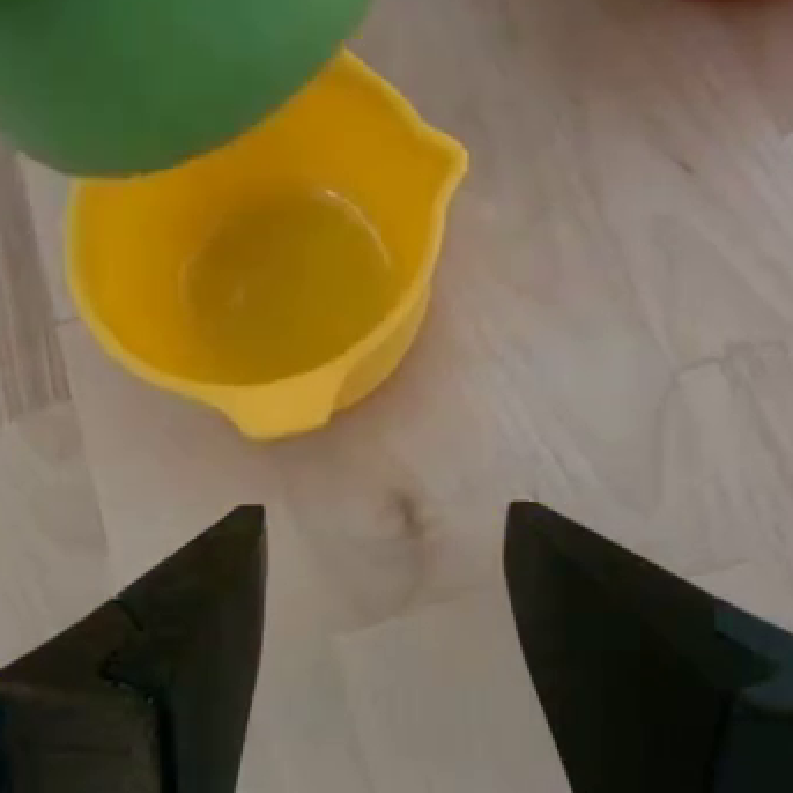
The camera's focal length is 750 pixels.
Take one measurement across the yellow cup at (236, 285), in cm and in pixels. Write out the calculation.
Physical size ≈ 7.6 cm
Opposite edges: (107, 349), (464, 173)
Apparent size = √((464 − 107)² + (349 − 173)²) = 398 px
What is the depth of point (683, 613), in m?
0.07
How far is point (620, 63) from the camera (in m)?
0.19
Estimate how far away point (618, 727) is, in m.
0.07
